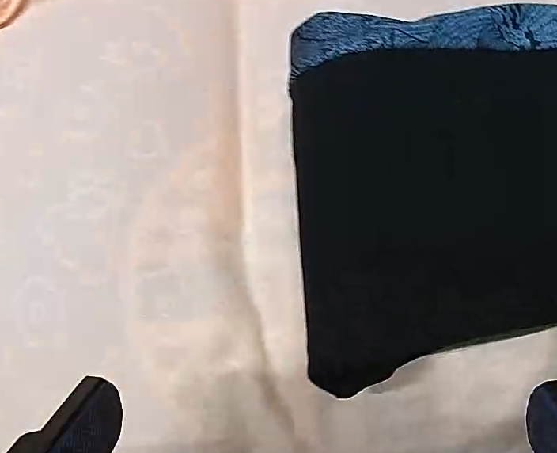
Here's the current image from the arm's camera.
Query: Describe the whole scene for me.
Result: A dark, folded fabric item with a blue patterned strip along its top lies on a pale peach cloth. The cloth has a faint pattern and a crease running down it. Two dark gripper tips show at the bottom left and bottom right corners.
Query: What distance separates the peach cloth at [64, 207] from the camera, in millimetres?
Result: around 354 millimetres
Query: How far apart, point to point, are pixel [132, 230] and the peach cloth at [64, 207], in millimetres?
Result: around 63 millimetres
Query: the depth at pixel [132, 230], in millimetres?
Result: around 344 millimetres
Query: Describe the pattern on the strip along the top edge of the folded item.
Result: Dark, branching vein-like lines on blue
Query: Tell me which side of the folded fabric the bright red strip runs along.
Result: The strip is blue, along the top
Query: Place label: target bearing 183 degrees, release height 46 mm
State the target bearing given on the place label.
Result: The target bearing on the label is 183 degrees.
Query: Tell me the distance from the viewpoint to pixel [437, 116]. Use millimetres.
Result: around 243 millimetres
